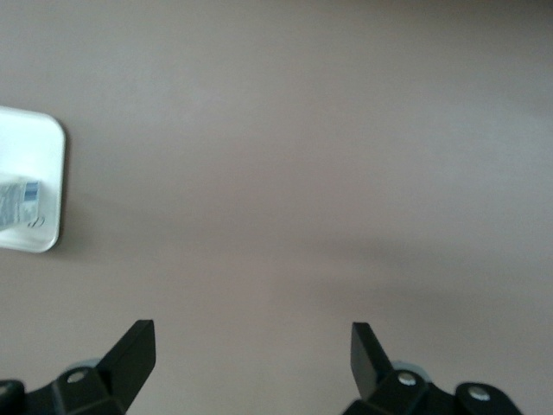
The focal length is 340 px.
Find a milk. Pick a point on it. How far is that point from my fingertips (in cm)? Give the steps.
Where the fingertips would meet: at (256, 330), depth ≈ 16.4 cm
Milk: at (17, 204), depth ≈ 49.9 cm
Ahead = object depth - fingertip depth = 49.9 - 16.4 = 33.5 cm
Right of the fingertips ≈ -38.3 cm
Down from the fingertips ≈ -6.6 cm
Straight-line distance = √(ahead² + right² + down²) = √(33.5² + (-38.3)² + (-6.6)²) = 51.3 cm
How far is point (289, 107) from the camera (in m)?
0.515
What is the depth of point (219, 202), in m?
0.539
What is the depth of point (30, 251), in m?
0.548
